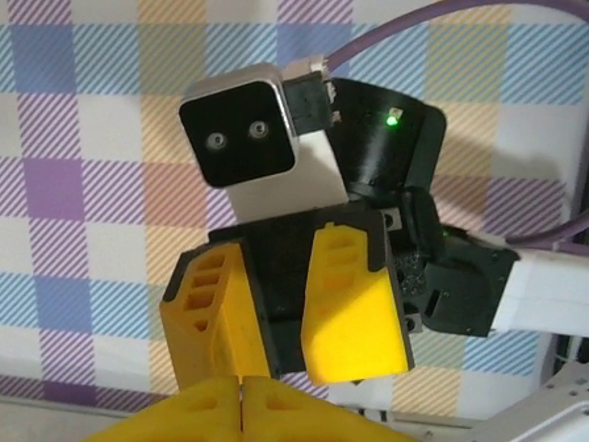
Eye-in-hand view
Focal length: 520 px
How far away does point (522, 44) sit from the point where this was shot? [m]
0.600
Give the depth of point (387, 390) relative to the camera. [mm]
731
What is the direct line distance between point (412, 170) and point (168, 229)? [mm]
470
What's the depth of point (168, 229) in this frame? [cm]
69.5
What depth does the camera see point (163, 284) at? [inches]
28.2
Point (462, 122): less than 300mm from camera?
No.
